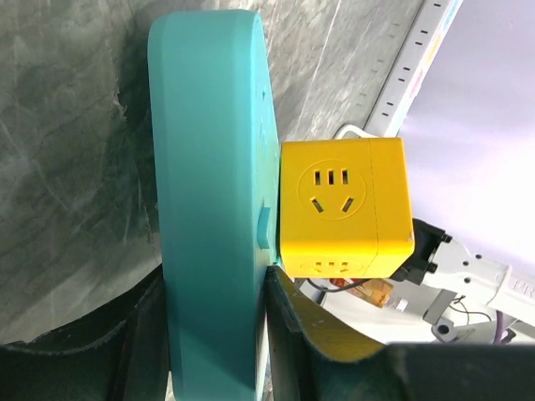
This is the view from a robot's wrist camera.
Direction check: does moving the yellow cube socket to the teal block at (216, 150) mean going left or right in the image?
left
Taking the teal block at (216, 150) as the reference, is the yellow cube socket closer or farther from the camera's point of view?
farther
